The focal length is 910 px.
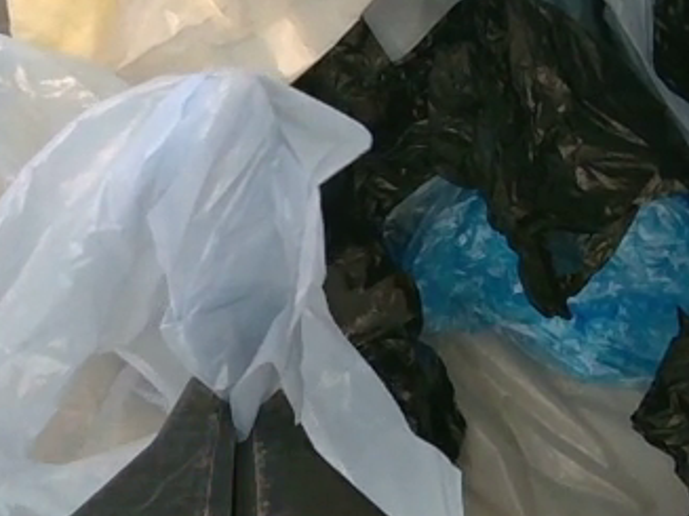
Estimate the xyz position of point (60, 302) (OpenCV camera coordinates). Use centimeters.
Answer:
(-4.7, 0.7, 14.5)

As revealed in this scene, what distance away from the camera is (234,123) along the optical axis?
0.129 meters

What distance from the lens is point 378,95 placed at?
0.264m

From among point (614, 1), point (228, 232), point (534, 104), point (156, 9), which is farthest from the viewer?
point (614, 1)

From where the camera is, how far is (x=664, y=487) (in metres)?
0.312

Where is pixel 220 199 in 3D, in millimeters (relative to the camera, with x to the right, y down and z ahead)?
(-18, -8, 131)

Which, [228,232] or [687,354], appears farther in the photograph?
[687,354]

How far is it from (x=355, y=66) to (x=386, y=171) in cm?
3.5

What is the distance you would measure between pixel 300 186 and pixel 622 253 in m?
0.156

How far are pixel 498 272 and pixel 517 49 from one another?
0.093 metres

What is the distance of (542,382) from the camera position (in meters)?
0.325

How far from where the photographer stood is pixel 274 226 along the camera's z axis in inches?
5.24

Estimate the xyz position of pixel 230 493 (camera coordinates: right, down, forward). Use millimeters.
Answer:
(-12, 25, 93)

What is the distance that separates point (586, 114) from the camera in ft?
0.778

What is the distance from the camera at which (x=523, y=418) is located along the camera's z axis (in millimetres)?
323

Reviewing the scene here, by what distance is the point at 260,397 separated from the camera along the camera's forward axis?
12.6cm

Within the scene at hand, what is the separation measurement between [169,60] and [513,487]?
189mm

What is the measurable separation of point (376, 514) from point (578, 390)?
9.75 inches

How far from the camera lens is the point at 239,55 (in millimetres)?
223

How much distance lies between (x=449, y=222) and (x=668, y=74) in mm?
76

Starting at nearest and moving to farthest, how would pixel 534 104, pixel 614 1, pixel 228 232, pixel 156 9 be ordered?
1. pixel 228 232
2. pixel 156 9
3. pixel 534 104
4. pixel 614 1

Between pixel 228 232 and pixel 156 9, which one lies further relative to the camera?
pixel 156 9
